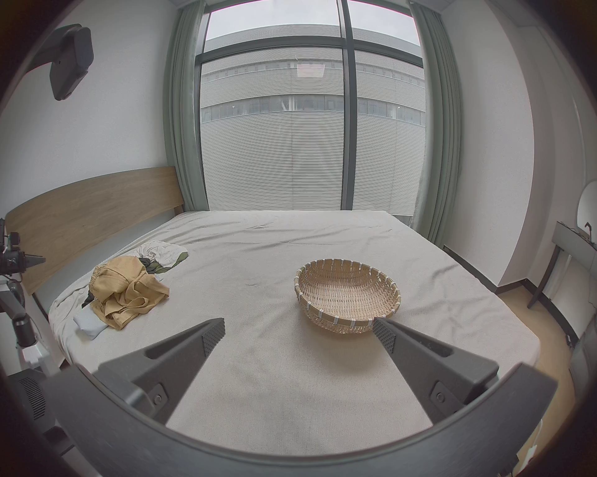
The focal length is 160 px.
Is the spot at pixel (180,320) located more distant from the camera compared to the spot at pixel (279,106)?
Answer: no
How long would a straight line from the spot at pixel (180,320) to the spot at pixel (173,246) be? No need to be exact.
Answer: 47 cm
Which has the larger distance to the camera, the spot at pixel (414,151) or the spot at pixel (408,265)?
Answer: the spot at pixel (414,151)
How far is the spot at pixel (277,215) from where the picture was taken? No need to be exact.
Answer: 125 cm
The spot at pixel (408,265) and the spot at pixel (180,227): distance? No need to be exact.
Answer: 139 cm
Estimate depth: the spot at pixel (180,227). No need to be exact.
Answer: 101 cm
